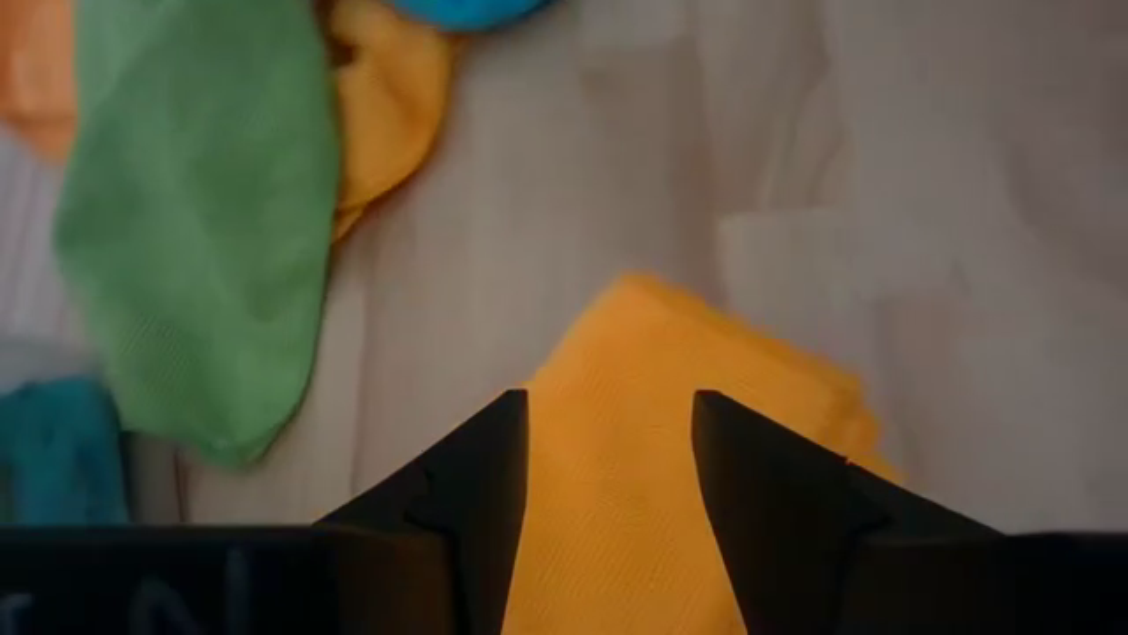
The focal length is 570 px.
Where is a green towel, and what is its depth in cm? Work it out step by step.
Position in the image: (198, 201)
Edge pixels: (58, 212), (329, 239)
Apparent span = sqrt((329 - 58)^2 + (239 - 212)^2) = 272 px
Actual span: about 11.1 cm
Depth = focal length * actual span / apparent span = 570 * 11.1 / 272 = 23.3 cm
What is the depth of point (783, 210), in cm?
19.7
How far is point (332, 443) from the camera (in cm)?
21.1
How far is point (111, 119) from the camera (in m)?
0.214
